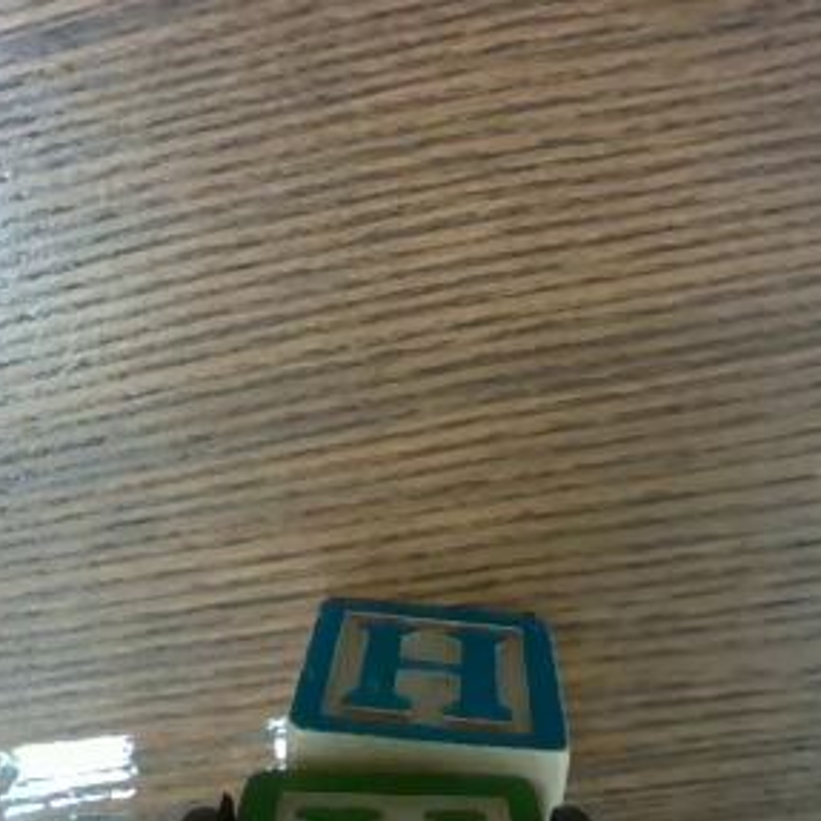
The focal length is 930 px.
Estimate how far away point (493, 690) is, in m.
0.106
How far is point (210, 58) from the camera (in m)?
0.100
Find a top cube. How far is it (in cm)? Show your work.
Location: (427, 687)
Opposite edges: (304, 672), (563, 719)
Size in the image = sqrt((563 - 304)**2 + (719 - 672)**2) = 263 px
Real size ~ 3.0 cm
Distance = focal length * real size / size in the image = 930 * 3.0 / 263 = 10.6 cm
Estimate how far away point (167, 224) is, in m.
0.107
